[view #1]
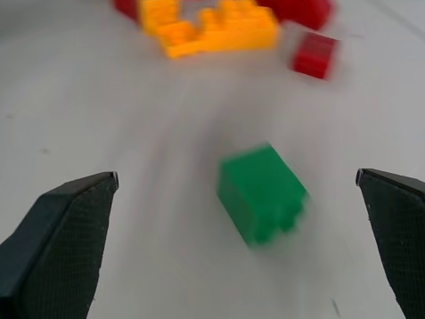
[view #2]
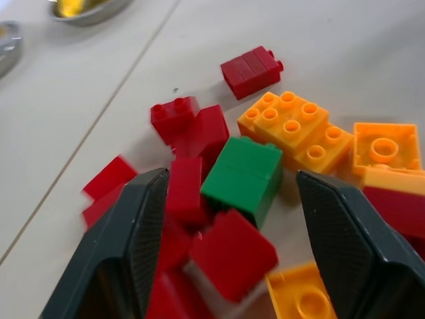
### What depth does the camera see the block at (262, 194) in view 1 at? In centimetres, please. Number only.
16.7

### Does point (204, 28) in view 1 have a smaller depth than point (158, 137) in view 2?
No.

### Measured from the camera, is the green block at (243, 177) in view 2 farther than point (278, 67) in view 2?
No.

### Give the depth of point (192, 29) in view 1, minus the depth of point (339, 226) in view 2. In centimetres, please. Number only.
21.3

